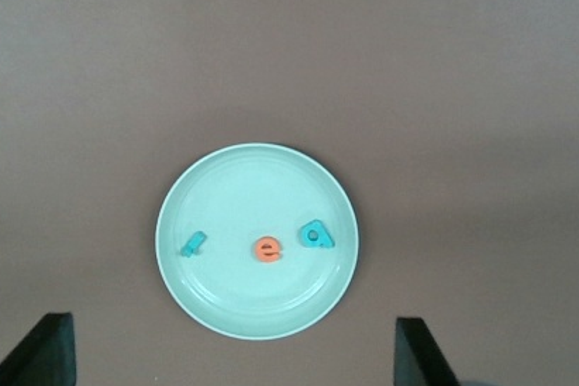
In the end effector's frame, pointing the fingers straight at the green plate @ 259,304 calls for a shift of 0.1 inches left and 6.5 inches down.
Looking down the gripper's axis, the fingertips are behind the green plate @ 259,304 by 14.9 inches.
